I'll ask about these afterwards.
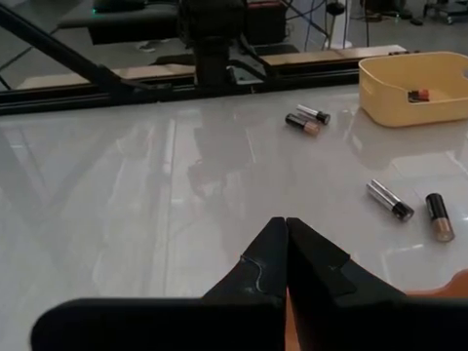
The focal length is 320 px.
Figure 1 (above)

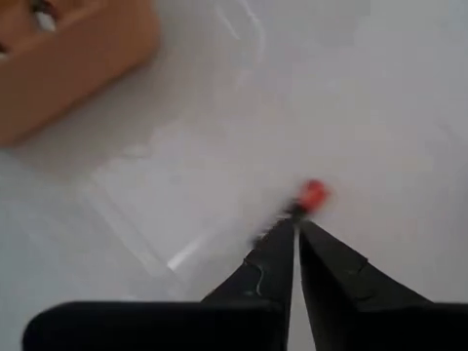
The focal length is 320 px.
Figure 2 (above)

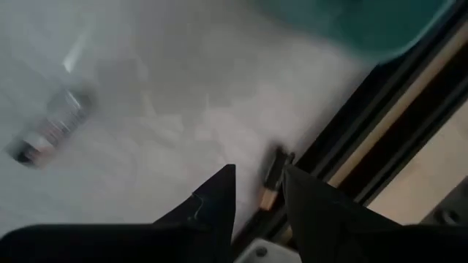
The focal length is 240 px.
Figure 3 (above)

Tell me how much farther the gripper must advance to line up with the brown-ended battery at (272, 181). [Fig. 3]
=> 62 mm
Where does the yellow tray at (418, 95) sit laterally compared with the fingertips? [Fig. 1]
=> right 228 mm
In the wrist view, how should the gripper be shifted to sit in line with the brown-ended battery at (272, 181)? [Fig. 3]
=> right 17 mm, then down 43 mm
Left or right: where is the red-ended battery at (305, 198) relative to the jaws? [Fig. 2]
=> right
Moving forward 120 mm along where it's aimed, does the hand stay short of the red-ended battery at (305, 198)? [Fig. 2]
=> nope
